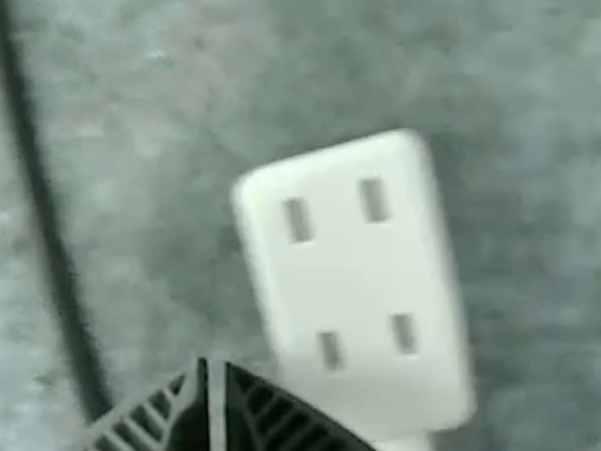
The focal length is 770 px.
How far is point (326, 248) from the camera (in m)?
0.121
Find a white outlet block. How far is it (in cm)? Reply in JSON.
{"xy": [340, 222], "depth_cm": 12.0}
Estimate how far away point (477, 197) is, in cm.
13.9
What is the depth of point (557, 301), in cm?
13.8
